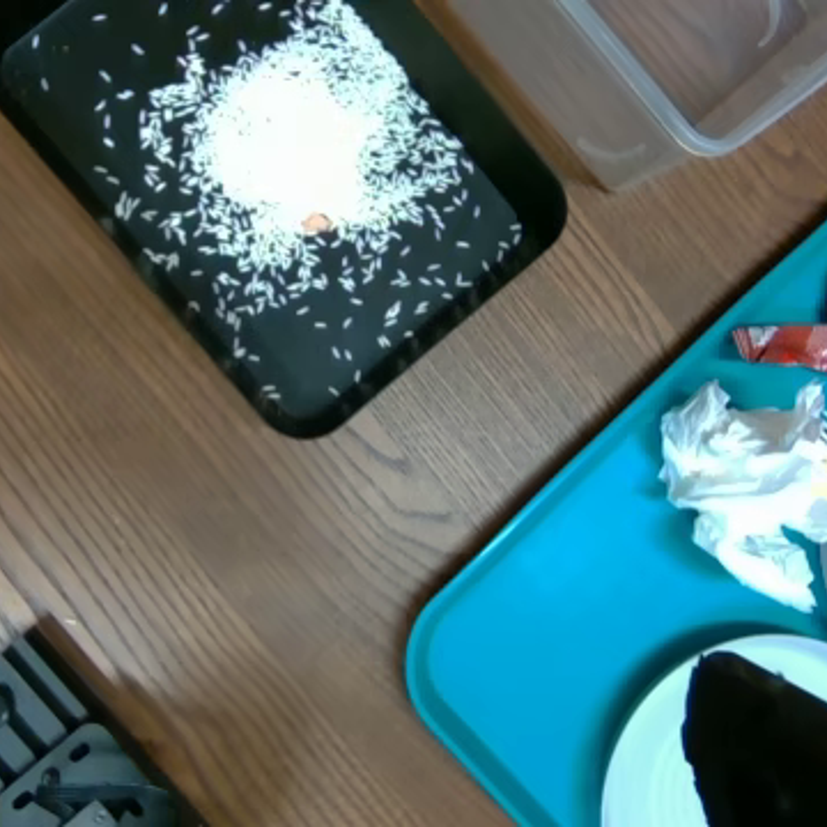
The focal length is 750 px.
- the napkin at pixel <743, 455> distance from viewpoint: 36 centimeters
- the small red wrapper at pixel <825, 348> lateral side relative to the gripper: right
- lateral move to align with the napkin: right by 20 centimeters
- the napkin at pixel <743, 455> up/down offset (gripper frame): down by 10 centimeters
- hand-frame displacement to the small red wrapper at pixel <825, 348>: right by 26 centimeters, down by 7 centimeters and forward by 30 centimeters
